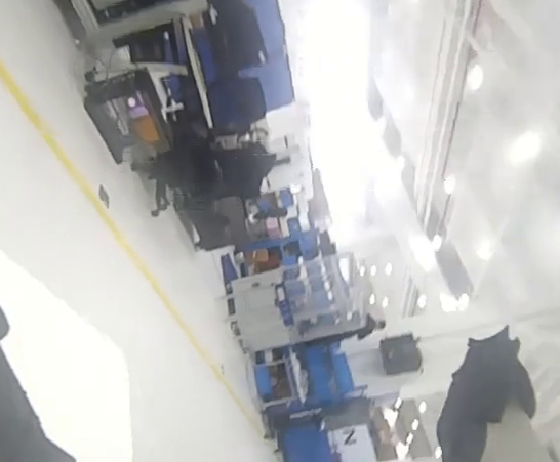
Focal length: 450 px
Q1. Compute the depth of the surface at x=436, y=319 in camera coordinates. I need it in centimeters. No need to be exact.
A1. 674

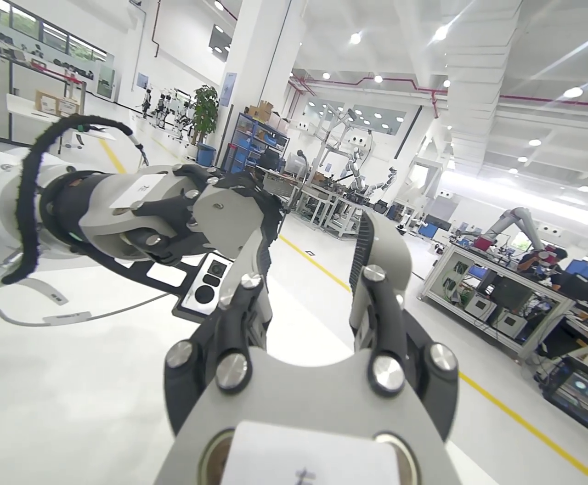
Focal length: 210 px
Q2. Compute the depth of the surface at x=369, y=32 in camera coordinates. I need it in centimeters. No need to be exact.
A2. 449

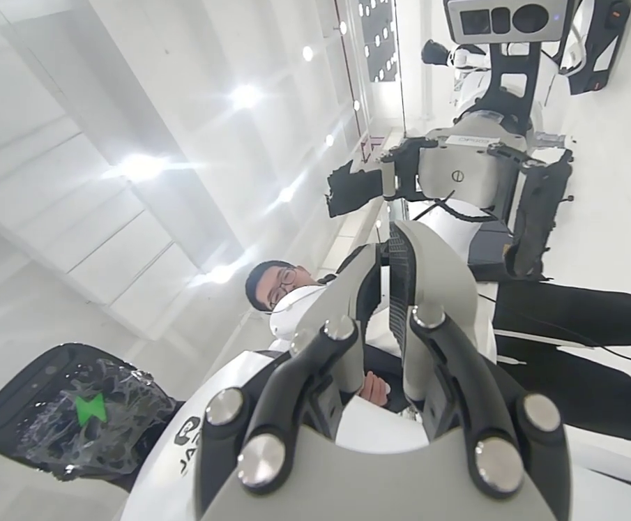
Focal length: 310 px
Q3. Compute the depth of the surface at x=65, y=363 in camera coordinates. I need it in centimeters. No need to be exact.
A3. 58

